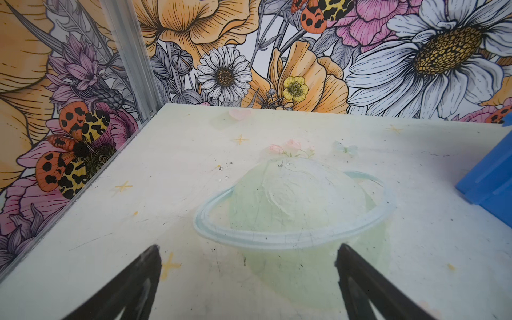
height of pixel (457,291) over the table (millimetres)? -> 0 mm
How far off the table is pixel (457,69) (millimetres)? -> 97 mm
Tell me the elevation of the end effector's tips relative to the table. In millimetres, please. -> 103 mm
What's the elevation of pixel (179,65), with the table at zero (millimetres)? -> 80 mm
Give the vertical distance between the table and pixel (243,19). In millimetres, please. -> 165 mm
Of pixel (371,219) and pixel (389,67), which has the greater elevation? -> Pixel (389,67)
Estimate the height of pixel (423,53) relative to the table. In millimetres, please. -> 122 mm
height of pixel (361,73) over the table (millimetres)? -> 82 mm
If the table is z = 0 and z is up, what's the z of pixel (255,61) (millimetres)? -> 94 mm
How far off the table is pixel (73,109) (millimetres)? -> 65 mm
